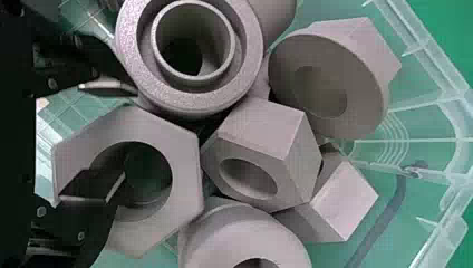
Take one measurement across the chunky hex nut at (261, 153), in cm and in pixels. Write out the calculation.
Actual span ≈ 8.8 cm
Edge pixels: (212, 137), (318, 172)
Span in the image = √((318 - 212)² + (172 - 137)²) = 112 px
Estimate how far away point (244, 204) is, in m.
0.208
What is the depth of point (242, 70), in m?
0.166
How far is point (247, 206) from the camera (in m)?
0.207
